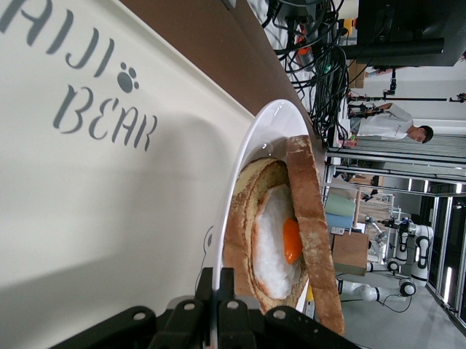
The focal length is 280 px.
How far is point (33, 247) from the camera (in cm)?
15.0
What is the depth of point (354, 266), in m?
2.707
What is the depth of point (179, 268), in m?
0.278
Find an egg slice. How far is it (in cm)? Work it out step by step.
Pixel: (275, 275)
Endpoints: (267, 191), (280, 299)
Span in the image = sqrt((280 - 267)**2 + (299 - 191)**2) = 109 px
Real span ~ 7.9 cm
Depth = focal length * real span / span in the image = 280 * 7.9 / 109 = 20.3 cm
